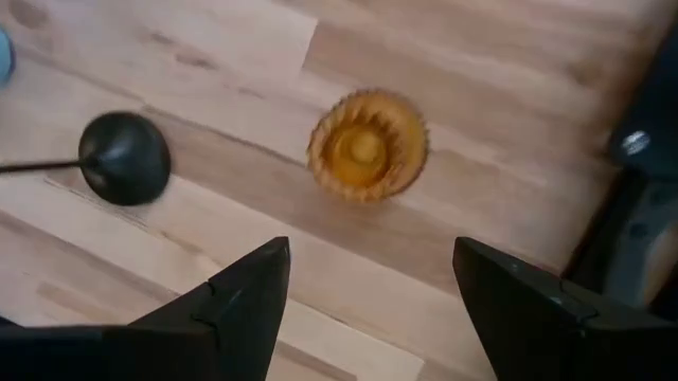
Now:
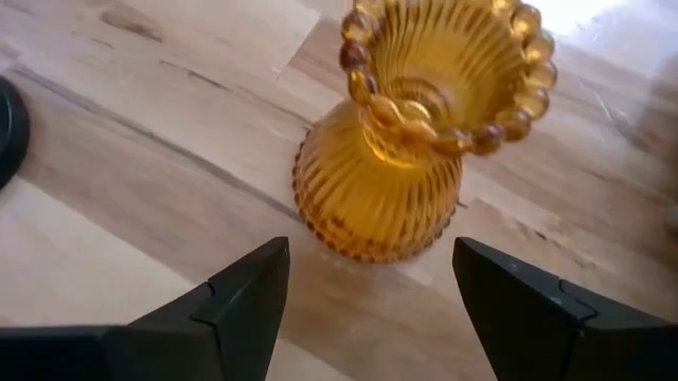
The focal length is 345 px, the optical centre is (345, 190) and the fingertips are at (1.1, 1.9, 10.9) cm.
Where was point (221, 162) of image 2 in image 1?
[271, 145]
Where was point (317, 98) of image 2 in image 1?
[323, 92]
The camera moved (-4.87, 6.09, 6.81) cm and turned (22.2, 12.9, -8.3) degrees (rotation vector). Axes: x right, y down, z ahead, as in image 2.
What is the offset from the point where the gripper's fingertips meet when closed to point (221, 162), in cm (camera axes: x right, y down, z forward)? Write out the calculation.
Same point in image 1: (271, 145)
Lens distortion: small
Corrected for the turn = (271, 145) rotated by (-22.2, -12.9, 8.3) degrees = (179, 265)
Parallax in y = 265 - 162 = 103 px
Pixels from centre = 265 - 190 = 75 px
Depth = (focal length * move down - pixels from centre * move ahead) / parallax = (345 * 6.09 - 75 * 6.81) / 103 = (2101.05 - 510.75) / 103 = 1590.3 / 103 = 15.4 cm
Right of the camera = (x - centre x) * depth / focal length = (221 - 345) * 15.4 / 345 = -5.5 cm
Down from the camera = (y - centre y) * depth / focal length = (162 - 190) * 15.4 / 345 = -1.2 cm
From the fingertips = (right, down, depth) - fingertips = (-5.5, -1.2, 15.4) - (1.1, 1.9, 10.9) = (-6.6, -3.1, 4.5) cm
Between the fingers? no
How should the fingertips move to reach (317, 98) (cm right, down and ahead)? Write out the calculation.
Same point in image 1: (323, 92)
Lens distortion: small
Corrected for the turn = (323, 92) rotated by (-22.2, -12.9, 8.3) degrees = (249, 219)
Parallax in y = 219 - 98 = 121 px
Pixels from centre = 219 - 190 = 29 px
Depth = (focal length * move down - pixels from centre * move ahead) / parallax = (345 * 6.09 - 29 * 6.81) / 121 = (2101.05 - 197.49) / 121 = 1903.56 / 121 = 15.7 cm
Right of the camera = (x - centre x) * depth / focal length = (317 - 345) * 15.7 / 345 = -1.3 cm
Down from the camera = (y - centre y) * depth / focal length = (98 - 190) * 15.7 / 345 = -4.2 cm
From the fingertips = (right, down, depth) - fingertips = (-1.3, -4.2, 15.7) - (1.1, 1.9, 10.9) = (-2.4, -6.1, 4.8) cm
Between the fingers? no
